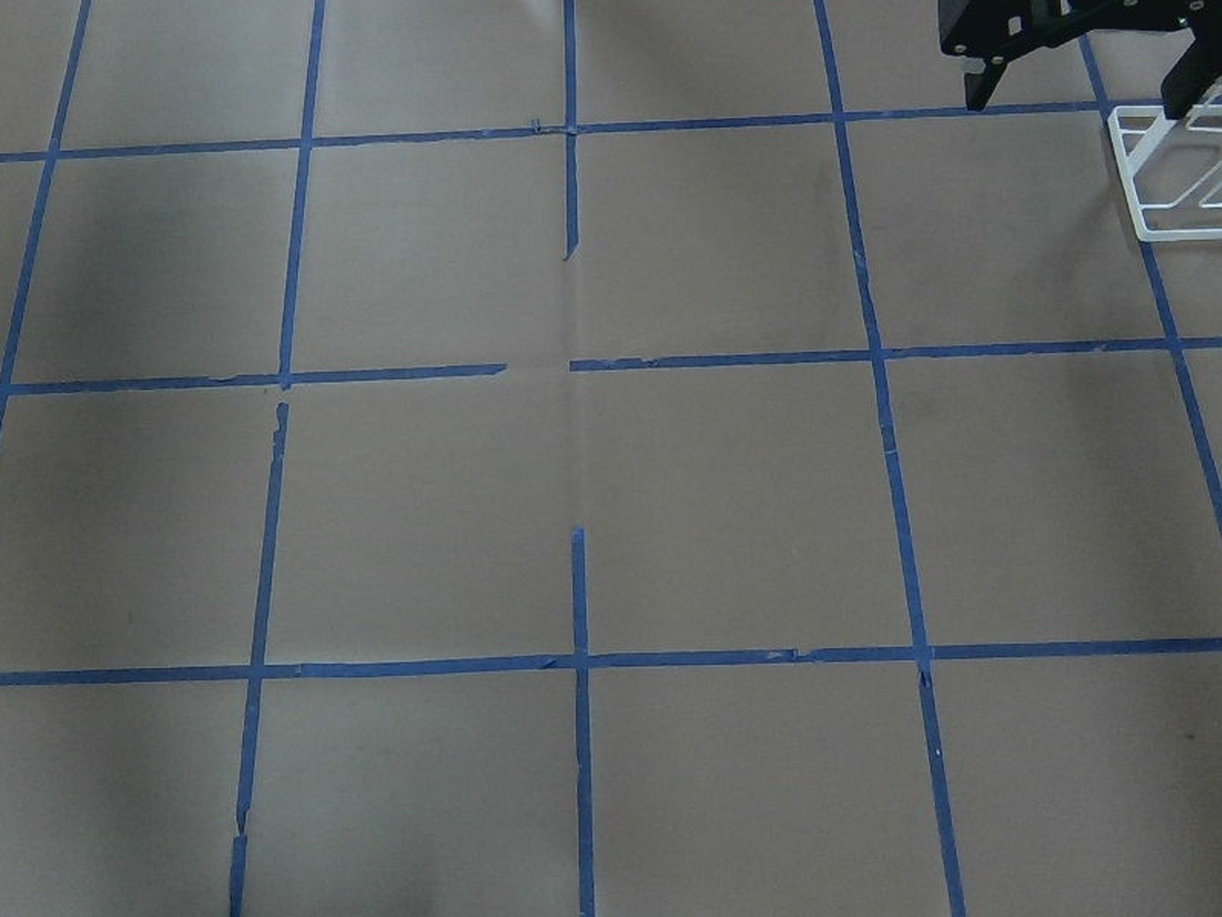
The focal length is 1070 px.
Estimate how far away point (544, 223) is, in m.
0.943
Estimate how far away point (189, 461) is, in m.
0.869
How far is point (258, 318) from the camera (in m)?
0.919
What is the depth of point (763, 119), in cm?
97.4
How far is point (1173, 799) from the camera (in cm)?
72.7
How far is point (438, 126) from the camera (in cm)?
99.2
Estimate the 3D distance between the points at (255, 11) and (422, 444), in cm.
50.2
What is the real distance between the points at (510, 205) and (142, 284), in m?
0.331
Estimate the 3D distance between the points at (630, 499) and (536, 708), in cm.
17.2
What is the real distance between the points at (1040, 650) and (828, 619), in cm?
15.0
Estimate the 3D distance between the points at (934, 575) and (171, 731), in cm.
57.2
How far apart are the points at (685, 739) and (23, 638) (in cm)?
50.2
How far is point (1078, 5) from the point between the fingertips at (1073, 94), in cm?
8.4
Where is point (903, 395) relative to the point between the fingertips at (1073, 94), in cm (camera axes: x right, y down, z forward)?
3.3, 14.7, 34.9
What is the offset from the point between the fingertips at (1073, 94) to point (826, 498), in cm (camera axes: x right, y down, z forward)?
-3.7, 22.6, 31.6
